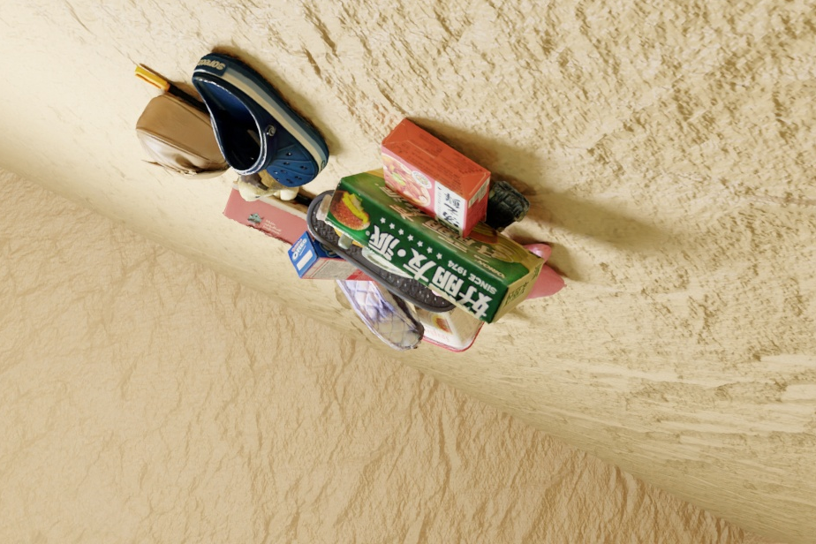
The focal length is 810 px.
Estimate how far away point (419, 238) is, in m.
0.918
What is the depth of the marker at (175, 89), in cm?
111.4
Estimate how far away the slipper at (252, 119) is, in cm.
99.4
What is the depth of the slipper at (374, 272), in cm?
122.8
